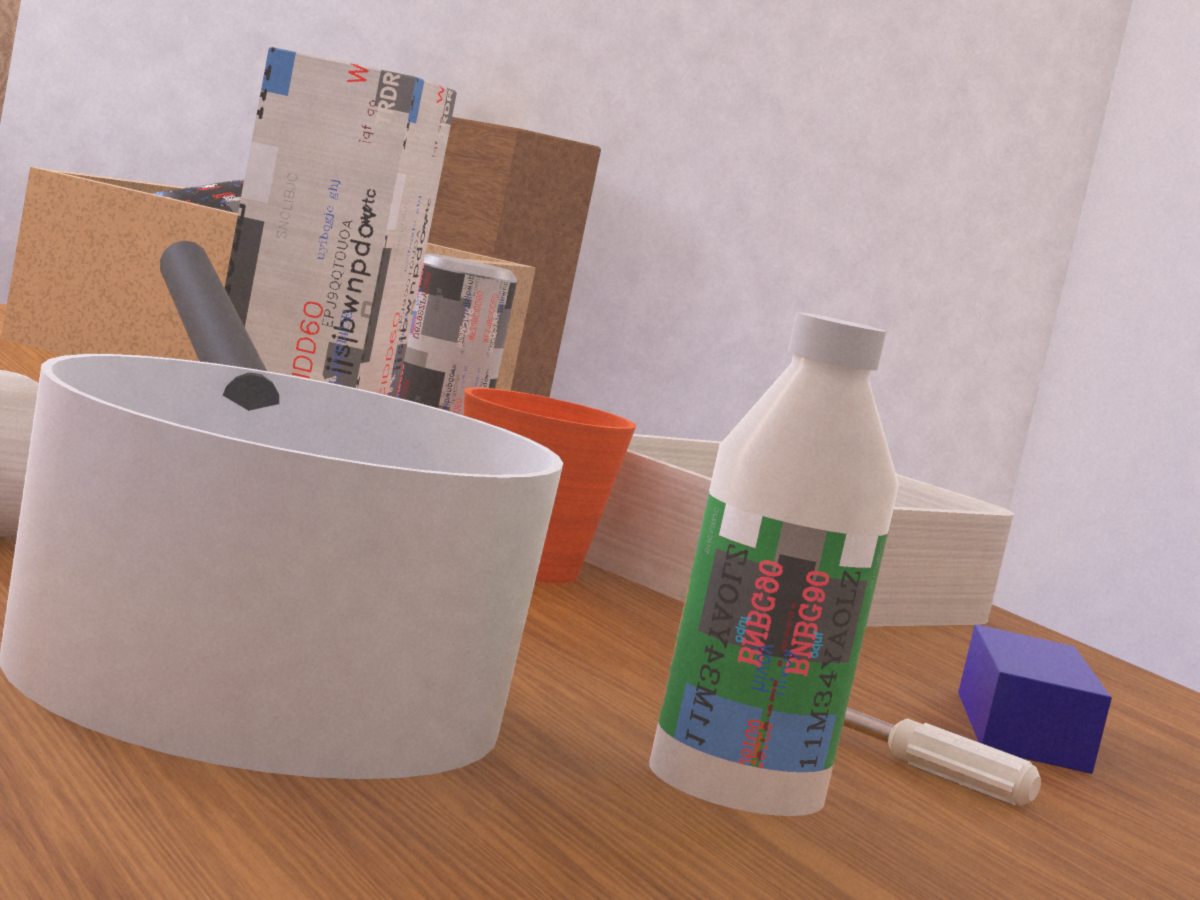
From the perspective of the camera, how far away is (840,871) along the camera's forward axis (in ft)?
1.911

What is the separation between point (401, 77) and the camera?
0.846m

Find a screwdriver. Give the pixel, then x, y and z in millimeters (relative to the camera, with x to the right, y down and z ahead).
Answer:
(954, 757), at (130, 112, 704)

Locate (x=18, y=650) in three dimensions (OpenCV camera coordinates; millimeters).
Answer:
(-178, 62, 590)

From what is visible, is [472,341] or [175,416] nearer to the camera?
[175,416]

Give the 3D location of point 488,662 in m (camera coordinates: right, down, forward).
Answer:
(-0.035, 0.066, 0.602)

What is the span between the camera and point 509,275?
0.997 meters

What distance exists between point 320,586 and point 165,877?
0.109 metres

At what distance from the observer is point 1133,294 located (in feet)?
13.001

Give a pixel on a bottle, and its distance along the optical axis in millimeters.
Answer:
[782,583], 612 millimeters

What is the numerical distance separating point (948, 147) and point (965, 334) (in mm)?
399

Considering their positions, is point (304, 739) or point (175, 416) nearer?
point (304, 739)

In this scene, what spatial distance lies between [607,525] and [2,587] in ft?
1.145

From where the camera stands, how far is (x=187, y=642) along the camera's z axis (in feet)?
1.819

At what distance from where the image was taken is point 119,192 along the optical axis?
1.292 metres

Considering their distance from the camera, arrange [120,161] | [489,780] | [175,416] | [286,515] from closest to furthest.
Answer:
[286,515]
[489,780]
[175,416]
[120,161]

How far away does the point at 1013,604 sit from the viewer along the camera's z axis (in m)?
4.166

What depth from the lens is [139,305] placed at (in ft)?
4.240

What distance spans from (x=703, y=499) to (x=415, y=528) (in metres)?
0.377
